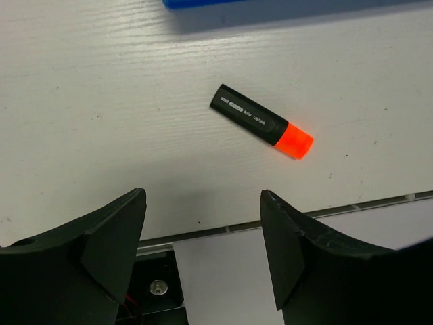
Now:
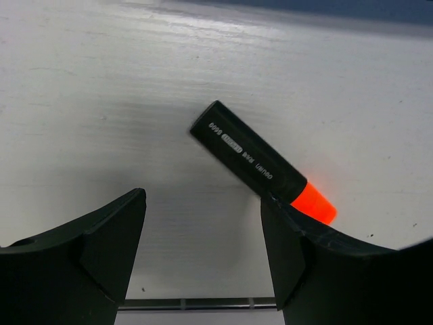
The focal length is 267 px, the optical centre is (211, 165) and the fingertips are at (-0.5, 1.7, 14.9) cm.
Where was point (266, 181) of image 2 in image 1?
[262, 125]
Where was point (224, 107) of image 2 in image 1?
[227, 87]
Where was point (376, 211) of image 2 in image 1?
[343, 137]
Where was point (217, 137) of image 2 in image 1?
[226, 105]
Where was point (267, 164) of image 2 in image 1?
[260, 115]
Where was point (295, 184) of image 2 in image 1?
[280, 125]
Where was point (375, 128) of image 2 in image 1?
[326, 80]
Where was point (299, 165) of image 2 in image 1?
[281, 113]
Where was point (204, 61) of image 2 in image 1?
[210, 63]
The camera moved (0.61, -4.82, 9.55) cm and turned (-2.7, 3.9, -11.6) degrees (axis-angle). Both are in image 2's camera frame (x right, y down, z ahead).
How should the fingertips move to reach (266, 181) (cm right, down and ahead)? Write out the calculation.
Match in image 1: (262, 125)
Lens distortion: small
With the camera's turn undone = (262, 125) rotated by (2.7, -3.9, 11.6) degrees = (252, 122)
Shift in y = 122 − 181 = -59 px
Pixels from centre = 122 − 165 = -43 px
Depth = (focal length × move down − pixels from centre × move ahead) / shift = (267 × (-4.82) − (-43) × 9.55) / (-59) = (-1286.94 − (-410.65)) / (-59) = -876.29 / (-59) = 14.9 cm
Right of the camera = (x − centre x) × depth / focal length = (266 − 211) × 14.9 / 267 = 3.1 cm
Down from the camera = (y − centre y) × depth / focal length = (181 − 165) × 14.9 / 267 = 0.9 cm
Offset = (right, down, depth) − fingertips = (3.1, 0.9, 14.9) − (-0.5, 1.7, 14.9) = (3.6, -0.8, 0.0) cm
Between the fingers? maybe
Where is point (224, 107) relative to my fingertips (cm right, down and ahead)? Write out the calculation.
Match in image 1: (227, 87)
Lens distortion: small
With the camera's turn undone = (227, 87) rotated by (2.7, -3.9, 11.6) degrees = (226, 77)
Shift in y = 77 − 107 = -30 px
Pixels from centre = 77 − 165 = -88 px
Depth = (focal length × move down − pixels from centre × move ahead) / shift = (267 × (-4.82) − (-88) × 9.55) / (-30) = (-1286.94 − (-840.4)) / (-30) = -446.54 / (-30) = 14.9 cm
Right of the camera = (x − centre x) × depth / focal length = (224 − 211) × 14.9 / 267 = 0.7 cm
Down from the camera = (y − centre y) × depth / focal length = (107 − 165) × 14.9 / 267 = -3.2 cm
Offset = (right, down, depth) − fingertips = (0.7, -3.2, 14.9) − (-0.5, 1.7, 14.9) = (1.2, -4.9, 0.0) cm
Between the fingers? no
